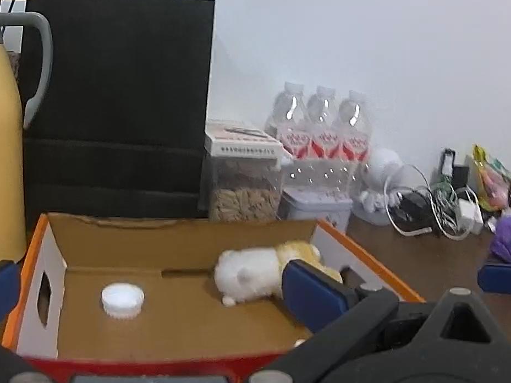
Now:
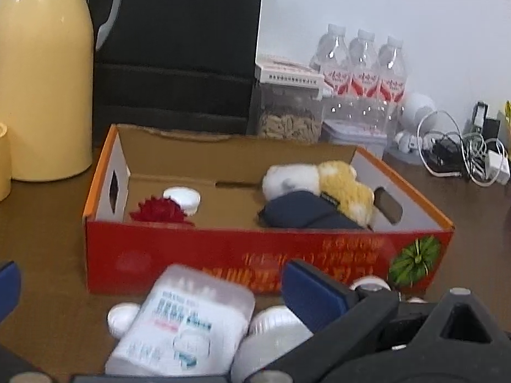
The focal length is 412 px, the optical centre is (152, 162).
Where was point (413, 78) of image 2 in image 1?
[378, 133]
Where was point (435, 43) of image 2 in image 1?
[399, 92]
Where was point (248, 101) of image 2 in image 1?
[198, 174]
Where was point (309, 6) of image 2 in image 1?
[263, 63]
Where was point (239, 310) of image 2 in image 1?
out of view
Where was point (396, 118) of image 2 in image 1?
[360, 178]
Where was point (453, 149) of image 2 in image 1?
[422, 203]
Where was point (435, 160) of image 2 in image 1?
[403, 217]
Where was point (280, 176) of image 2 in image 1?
[235, 265]
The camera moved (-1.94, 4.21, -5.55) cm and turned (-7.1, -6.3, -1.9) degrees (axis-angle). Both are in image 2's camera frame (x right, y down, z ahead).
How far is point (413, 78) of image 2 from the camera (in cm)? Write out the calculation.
Match in image 1: (378, 133)
Lens distortion: too large to triangulate
Estimated depth: about 68.0 cm
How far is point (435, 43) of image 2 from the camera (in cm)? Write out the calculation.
Match in image 1: (399, 92)
Lens distortion: too large to triangulate
Estimated depth: about 64.9 cm
